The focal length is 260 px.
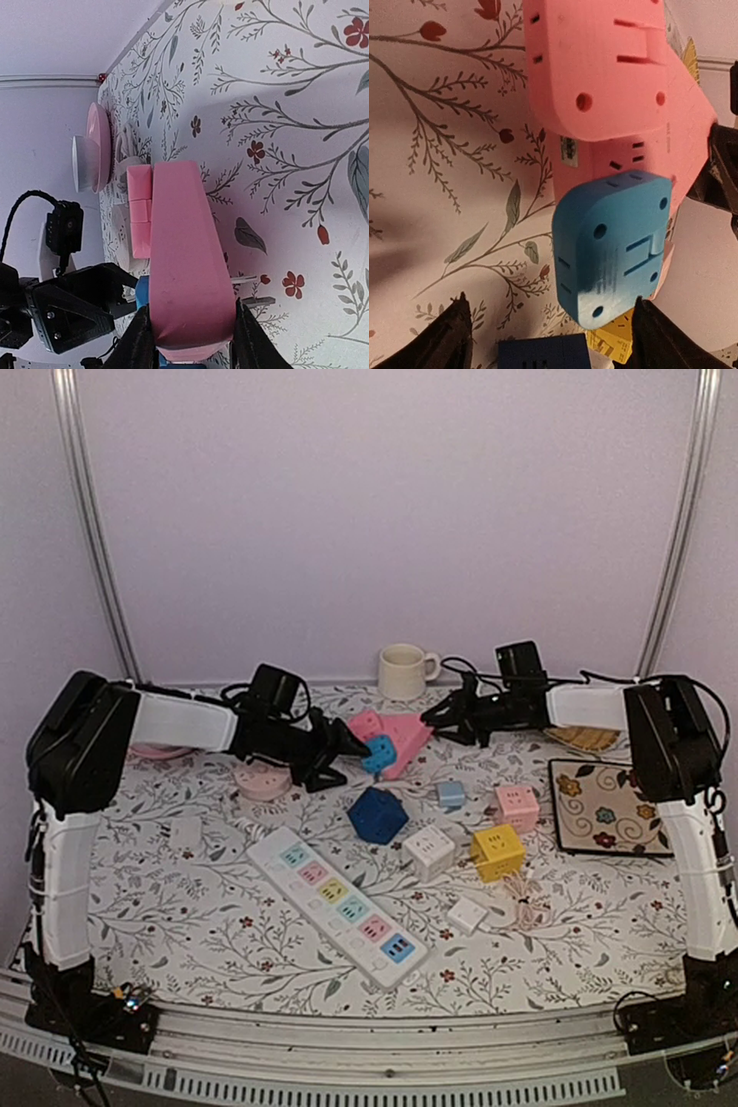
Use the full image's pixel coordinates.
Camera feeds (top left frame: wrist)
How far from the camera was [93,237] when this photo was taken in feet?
2.40

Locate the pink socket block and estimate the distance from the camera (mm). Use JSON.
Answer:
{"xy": [186, 285], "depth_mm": 91}

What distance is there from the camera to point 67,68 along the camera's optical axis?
56.6 centimetres

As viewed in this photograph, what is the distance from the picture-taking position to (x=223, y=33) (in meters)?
0.17

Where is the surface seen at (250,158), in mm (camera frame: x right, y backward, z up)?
(40, -158, 16)

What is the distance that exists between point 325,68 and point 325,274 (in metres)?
0.10

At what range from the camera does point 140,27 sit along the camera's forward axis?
359 millimetres

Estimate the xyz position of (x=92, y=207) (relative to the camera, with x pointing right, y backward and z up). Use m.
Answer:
(-0.265, -0.726, -0.065)

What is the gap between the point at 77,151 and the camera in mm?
469

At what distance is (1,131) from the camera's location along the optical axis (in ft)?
1.89

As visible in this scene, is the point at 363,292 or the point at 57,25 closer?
the point at 363,292

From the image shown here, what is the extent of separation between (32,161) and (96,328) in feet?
1.93

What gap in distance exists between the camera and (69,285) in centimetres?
24.2

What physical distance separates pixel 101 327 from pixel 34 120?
0.62 metres

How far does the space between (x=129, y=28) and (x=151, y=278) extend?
0.42m

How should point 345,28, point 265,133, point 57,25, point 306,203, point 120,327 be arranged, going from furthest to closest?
point 120,327, point 57,25, point 265,133, point 306,203, point 345,28

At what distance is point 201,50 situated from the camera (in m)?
0.19

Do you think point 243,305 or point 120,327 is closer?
point 243,305
